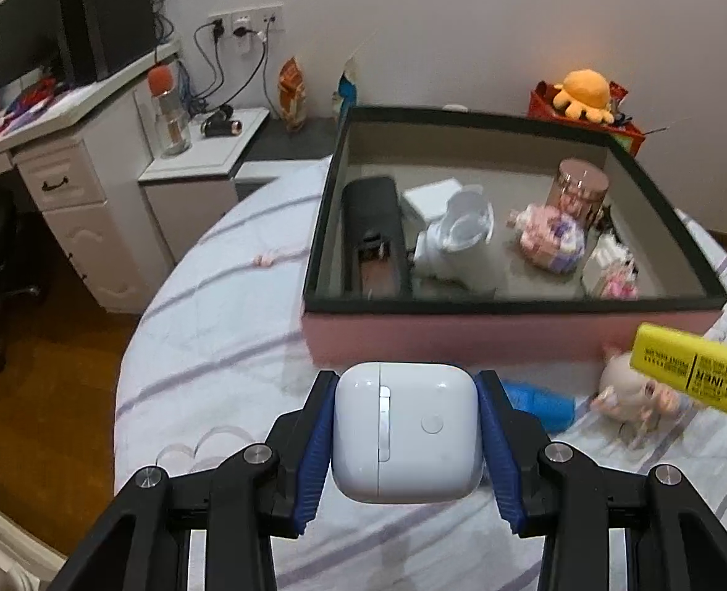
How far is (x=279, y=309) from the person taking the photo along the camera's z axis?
9.69 inches

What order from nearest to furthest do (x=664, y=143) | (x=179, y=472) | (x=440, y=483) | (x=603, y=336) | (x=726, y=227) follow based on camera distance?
1. (x=440, y=483)
2. (x=179, y=472)
3. (x=603, y=336)
4. (x=664, y=143)
5. (x=726, y=227)

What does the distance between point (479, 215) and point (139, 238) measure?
40.07 inches

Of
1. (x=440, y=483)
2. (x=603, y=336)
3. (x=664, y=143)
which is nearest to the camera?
(x=440, y=483)

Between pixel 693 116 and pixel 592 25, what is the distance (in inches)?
22.72

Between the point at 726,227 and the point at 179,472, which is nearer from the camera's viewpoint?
the point at 179,472

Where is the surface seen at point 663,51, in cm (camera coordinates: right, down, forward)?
(96.2, -80.7, 76.0)

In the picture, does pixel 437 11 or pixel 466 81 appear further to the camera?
pixel 466 81

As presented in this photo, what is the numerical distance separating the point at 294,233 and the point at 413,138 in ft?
0.50

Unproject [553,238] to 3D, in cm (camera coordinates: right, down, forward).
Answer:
(13.4, -4.0, 24.5)

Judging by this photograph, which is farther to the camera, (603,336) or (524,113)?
(524,113)

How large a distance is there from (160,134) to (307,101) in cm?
47.3

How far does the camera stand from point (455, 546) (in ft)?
0.50

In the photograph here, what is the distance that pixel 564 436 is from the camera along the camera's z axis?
0.609 feet

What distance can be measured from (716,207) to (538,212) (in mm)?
1792

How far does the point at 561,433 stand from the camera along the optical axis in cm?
18.7

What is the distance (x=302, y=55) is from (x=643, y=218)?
106.2 centimetres

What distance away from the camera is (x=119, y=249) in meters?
0.90

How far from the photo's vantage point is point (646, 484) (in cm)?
6.0

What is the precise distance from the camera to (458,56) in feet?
3.10

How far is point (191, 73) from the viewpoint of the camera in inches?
39.52

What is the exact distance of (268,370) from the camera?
21.8cm

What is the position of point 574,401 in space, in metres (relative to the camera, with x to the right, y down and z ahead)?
(0.118, 0.062, 0.187)
